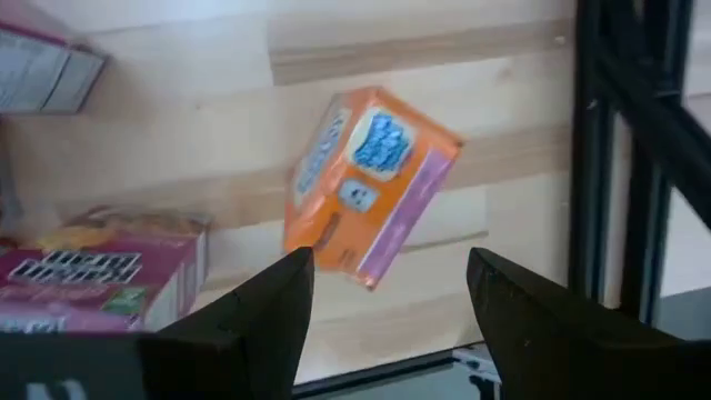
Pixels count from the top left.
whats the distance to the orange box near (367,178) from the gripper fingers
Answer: The fingertips are 3.6 cm from the orange box near (367,178).
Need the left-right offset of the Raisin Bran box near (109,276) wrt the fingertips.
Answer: My estimate is 12.3 cm left.
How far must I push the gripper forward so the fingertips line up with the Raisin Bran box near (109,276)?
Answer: Approximately 4.3 cm.
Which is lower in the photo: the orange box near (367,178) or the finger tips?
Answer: In the photo, the finger tips appear lower than the orange box near (367,178).
